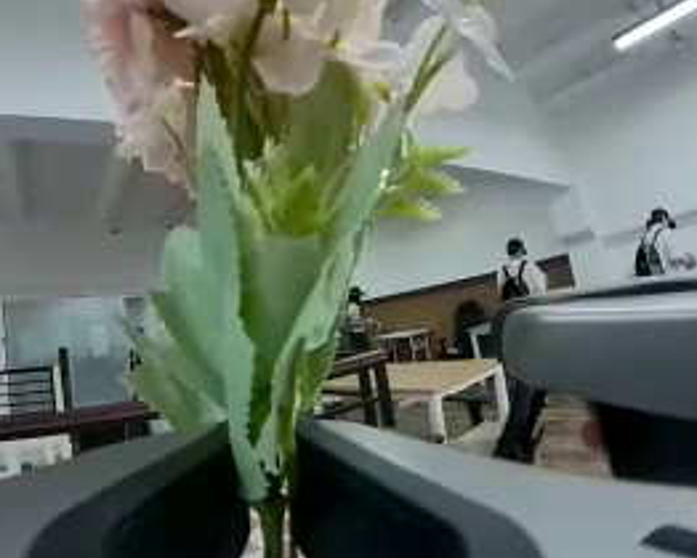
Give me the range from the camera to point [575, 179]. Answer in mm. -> Roughly 4674 mm.
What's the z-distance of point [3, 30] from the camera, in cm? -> Roughly 116 cm.
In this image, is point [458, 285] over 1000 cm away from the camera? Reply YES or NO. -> NO.
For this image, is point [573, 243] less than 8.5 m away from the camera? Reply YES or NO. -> YES.
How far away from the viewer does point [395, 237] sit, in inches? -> Roughly 264 in.
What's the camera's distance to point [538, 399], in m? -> Roughly 1.64 m.
